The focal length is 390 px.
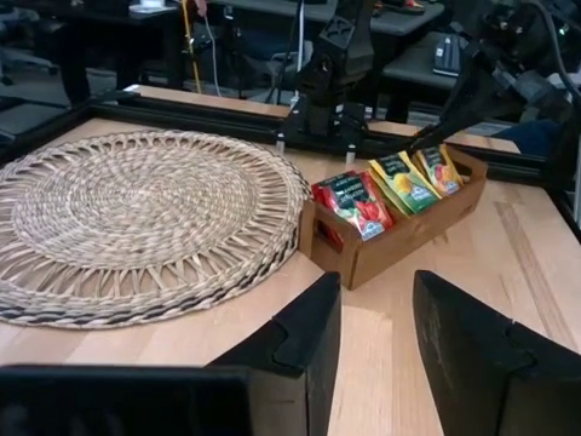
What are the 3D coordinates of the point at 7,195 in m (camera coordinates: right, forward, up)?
(-0.303, 0.452, 0.024)

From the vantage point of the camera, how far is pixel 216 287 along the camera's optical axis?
0.354 metres

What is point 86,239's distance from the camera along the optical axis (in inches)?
15.70

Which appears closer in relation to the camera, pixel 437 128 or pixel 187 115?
pixel 437 128

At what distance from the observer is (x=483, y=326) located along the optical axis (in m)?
0.068

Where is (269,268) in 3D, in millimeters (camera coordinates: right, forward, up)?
(-19, 380, -48)

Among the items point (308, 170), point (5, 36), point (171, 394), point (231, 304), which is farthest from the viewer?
point (5, 36)

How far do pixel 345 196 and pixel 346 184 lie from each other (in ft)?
0.055

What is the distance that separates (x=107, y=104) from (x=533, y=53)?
0.611m

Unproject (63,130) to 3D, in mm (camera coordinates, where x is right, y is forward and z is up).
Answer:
(-326, 601, 127)

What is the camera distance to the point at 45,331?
0.315 m

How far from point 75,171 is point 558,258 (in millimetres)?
581

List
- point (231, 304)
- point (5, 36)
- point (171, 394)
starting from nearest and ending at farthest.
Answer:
point (171, 394) → point (231, 304) → point (5, 36)

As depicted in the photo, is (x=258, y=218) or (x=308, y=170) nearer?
(x=258, y=218)

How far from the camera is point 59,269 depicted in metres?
0.363

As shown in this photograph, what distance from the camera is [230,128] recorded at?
24.77 inches

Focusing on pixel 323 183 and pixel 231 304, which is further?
pixel 323 183

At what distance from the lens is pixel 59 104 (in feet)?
9.526

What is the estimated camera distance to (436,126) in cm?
44.6

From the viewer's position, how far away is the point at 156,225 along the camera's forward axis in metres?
0.424

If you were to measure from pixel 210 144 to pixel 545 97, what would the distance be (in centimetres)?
43.4

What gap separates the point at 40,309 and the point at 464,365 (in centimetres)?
34.6

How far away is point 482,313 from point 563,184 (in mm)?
580
